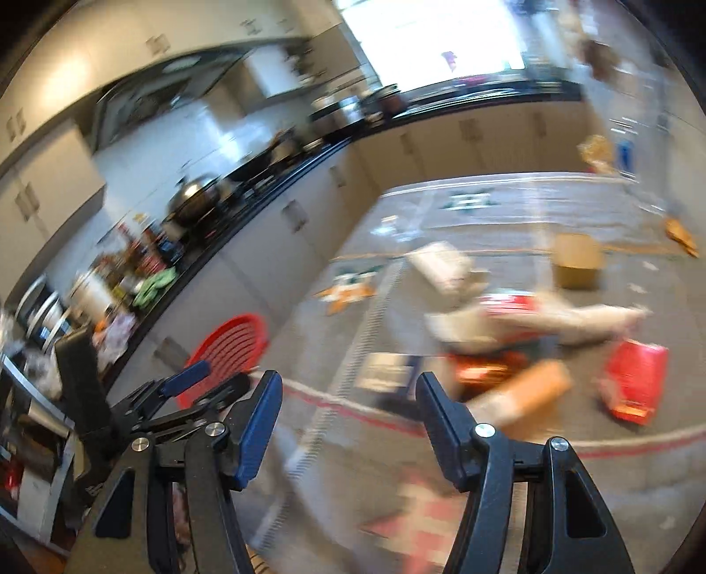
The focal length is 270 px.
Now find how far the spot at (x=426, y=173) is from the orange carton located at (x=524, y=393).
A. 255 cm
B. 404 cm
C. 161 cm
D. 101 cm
C
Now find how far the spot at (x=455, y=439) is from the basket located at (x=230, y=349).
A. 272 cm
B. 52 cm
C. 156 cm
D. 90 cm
B
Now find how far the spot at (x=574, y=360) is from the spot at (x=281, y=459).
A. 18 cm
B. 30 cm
B
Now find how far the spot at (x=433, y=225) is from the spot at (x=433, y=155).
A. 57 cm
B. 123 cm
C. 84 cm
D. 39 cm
B
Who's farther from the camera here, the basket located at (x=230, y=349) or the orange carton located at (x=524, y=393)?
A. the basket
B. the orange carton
A
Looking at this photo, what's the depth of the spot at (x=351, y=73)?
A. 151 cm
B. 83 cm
A
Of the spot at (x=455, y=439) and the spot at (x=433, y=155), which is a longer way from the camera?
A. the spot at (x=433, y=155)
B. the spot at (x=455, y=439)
A
